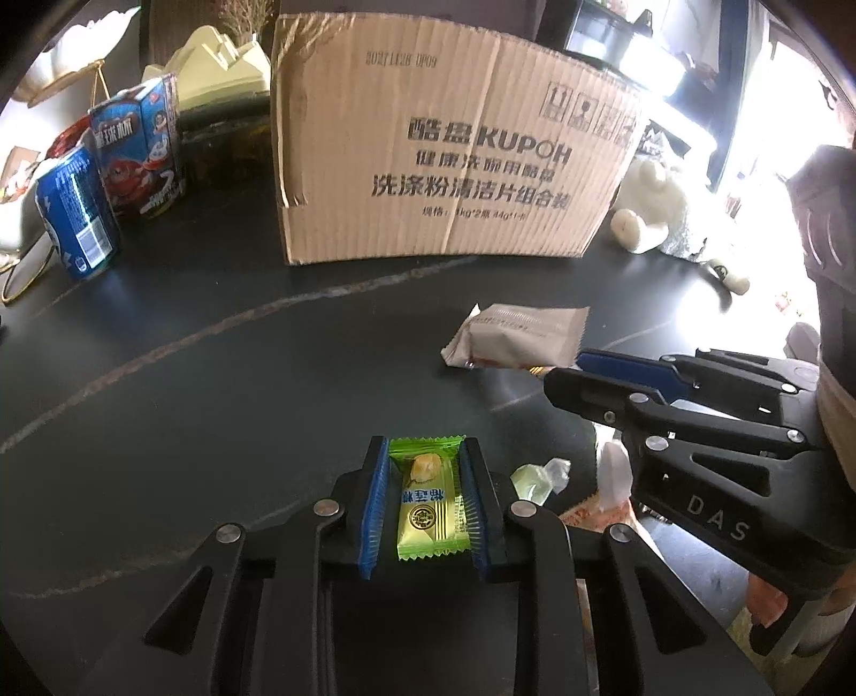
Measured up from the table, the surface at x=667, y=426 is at 7.7 cm.
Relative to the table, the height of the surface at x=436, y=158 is 7.6 cm.
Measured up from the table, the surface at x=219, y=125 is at 6.7 cm.
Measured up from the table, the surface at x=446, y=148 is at 8.3 cm.
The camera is 13.9 cm above the table.
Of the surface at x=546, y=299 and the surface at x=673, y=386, the surface at x=546, y=299 is lower.
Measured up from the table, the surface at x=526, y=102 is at 11.9 cm.
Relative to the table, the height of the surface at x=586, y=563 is 6.8 cm.
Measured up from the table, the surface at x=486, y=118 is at 10.4 cm.
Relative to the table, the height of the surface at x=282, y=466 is 0.0 cm.
